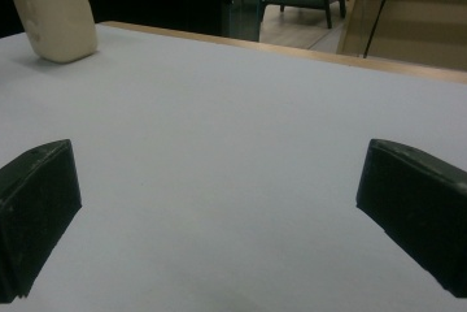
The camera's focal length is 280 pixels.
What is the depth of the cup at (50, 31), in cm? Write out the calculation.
True size: about 9.7 cm
Endpoints: (25, 31), (95, 31)
Apparent size = 95 - 25 = 70 px
Depth = focal length * true size / apparent size = 280 * 9.7 / 70 = 38.8 cm
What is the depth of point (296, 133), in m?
0.247
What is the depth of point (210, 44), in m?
0.461
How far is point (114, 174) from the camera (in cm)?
21.7
